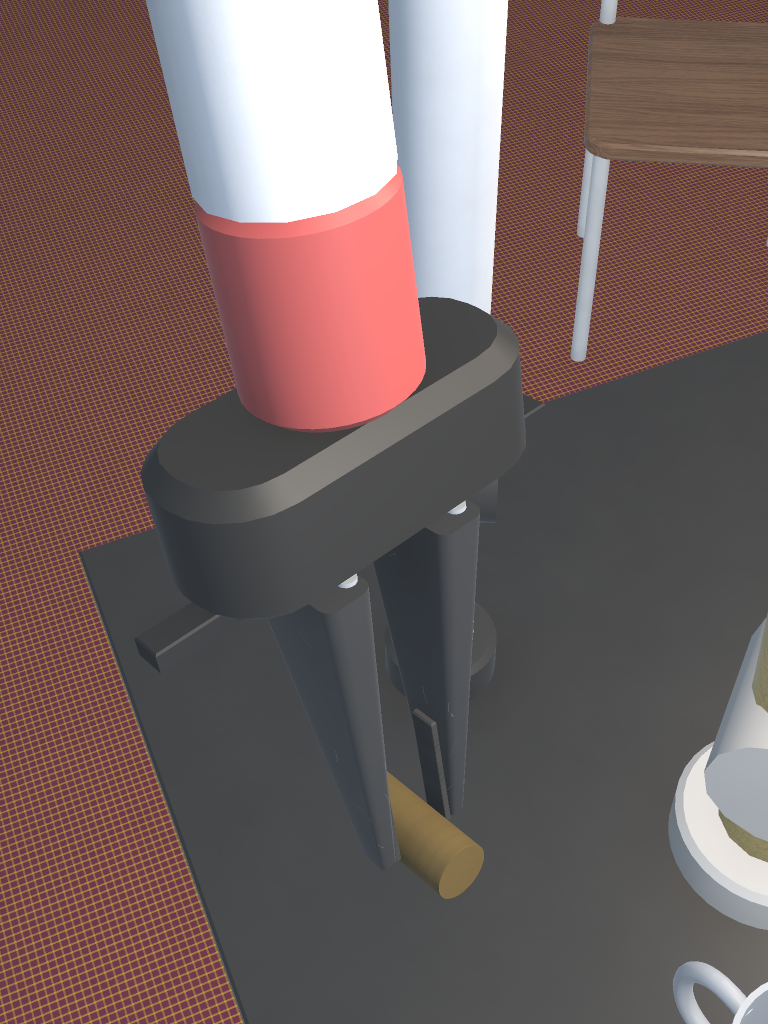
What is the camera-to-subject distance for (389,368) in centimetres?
26.6

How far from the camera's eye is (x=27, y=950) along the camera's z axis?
1668 mm

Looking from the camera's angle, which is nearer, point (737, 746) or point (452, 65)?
point (452, 65)

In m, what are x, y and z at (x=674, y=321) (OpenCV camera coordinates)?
(0.552, -0.362, 2.465)

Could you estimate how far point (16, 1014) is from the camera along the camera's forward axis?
161.3cm

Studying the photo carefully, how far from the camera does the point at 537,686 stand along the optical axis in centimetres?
82.7

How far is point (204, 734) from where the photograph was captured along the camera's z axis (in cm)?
80.9

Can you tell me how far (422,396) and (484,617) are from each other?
1.808ft

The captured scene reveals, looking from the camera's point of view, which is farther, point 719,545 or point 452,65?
point 719,545

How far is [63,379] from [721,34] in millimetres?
1327

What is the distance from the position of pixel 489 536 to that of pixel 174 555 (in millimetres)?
646

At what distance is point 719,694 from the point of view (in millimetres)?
820

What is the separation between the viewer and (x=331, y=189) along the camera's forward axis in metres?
0.24

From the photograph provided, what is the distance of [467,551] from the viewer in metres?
0.32

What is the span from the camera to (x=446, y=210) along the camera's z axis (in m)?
0.51

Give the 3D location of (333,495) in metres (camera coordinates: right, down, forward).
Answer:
(-0.010, -0.003, 0.269)

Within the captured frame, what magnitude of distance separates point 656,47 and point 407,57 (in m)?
1.97

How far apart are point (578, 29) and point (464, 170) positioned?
2958 millimetres

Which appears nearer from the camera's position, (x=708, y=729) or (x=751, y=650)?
(x=751, y=650)

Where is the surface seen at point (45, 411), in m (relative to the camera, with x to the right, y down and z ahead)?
(-0.610, -0.181, 2.338)

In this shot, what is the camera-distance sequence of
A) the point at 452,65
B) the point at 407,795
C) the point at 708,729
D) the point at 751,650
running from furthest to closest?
the point at 708,729, the point at 751,650, the point at 452,65, the point at 407,795

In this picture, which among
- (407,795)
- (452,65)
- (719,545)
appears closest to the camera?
(407,795)

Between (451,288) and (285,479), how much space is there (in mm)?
298
